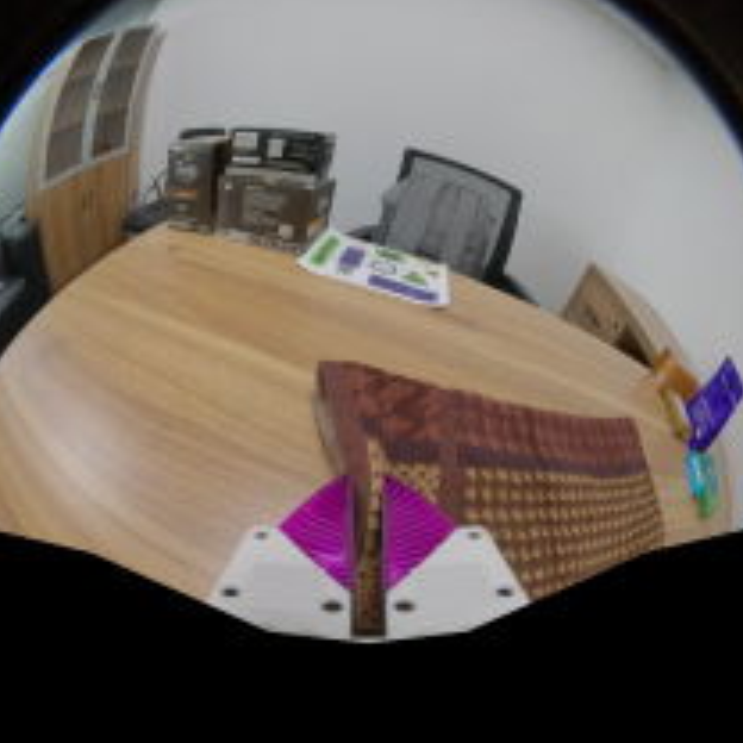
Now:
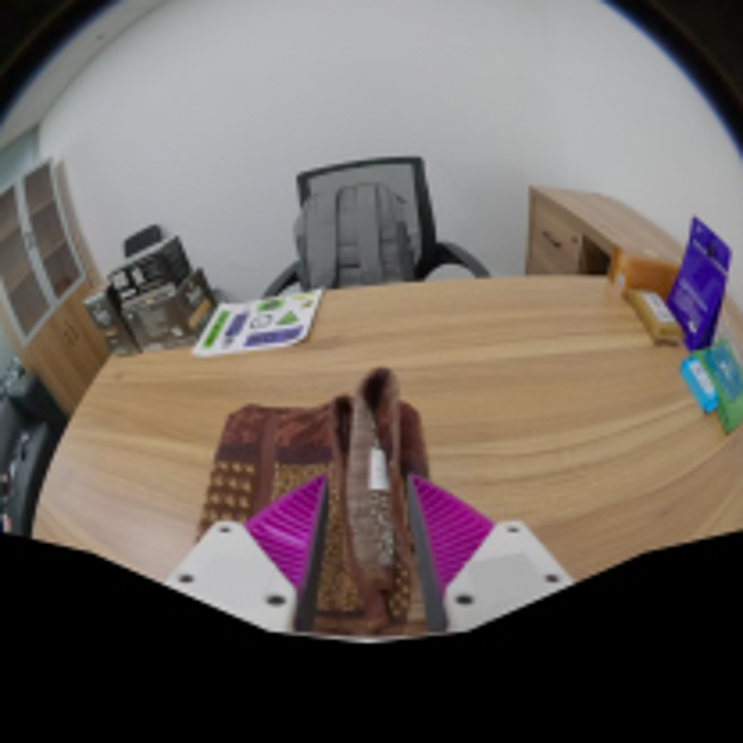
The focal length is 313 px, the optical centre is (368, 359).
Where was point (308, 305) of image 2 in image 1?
[435, 275]
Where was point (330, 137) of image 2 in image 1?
[434, 130]
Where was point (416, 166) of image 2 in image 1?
[514, 197]
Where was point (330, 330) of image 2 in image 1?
[465, 310]
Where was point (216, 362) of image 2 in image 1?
[331, 285]
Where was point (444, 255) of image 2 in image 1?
[504, 286]
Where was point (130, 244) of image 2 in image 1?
[189, 136]
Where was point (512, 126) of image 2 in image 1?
[593, 203]
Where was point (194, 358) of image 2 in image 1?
[300, 269]
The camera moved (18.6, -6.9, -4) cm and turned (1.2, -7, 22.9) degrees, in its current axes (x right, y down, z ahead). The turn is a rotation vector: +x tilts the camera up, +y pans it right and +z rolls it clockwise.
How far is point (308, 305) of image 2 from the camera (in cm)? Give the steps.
In image 1: (435, 275)
Lens distortion: small
Without the rotation = (435, 275) rotated by (-1.2, 7, -22.9) degrees = (437, 252)
Parallax in x = 437 − 308 = 129 px
Pixels from centre = 437 − 368 = 69 px
Depth = (focal length × move right − pixels from centre × move ahead) / parallax = (313 × 18.6 − 69 × (-4)) / 129 = (5821.8 − (-276)) / 129 = 6097.8 / 129 = 47.3 cm
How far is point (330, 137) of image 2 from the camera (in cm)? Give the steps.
In image 1: (434, 130)
Lens distortion: too large to triangulate
Depth by eye ≈ 117.5 cm
